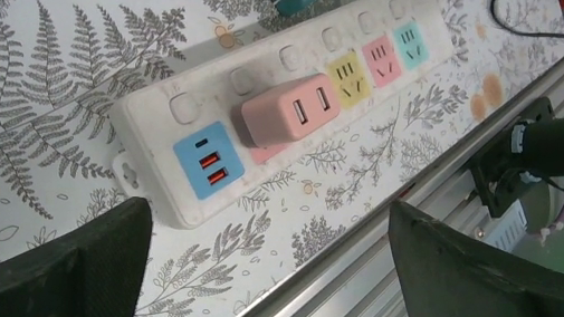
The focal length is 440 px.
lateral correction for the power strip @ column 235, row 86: left
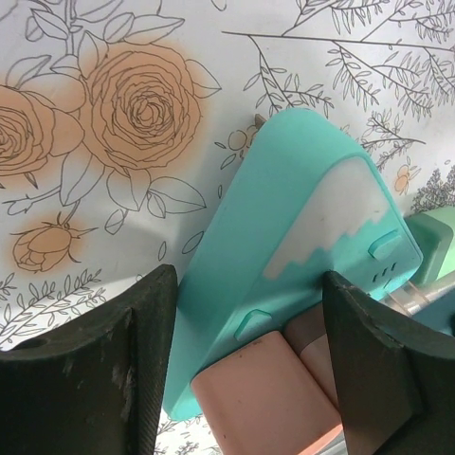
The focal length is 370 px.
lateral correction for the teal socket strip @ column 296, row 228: right
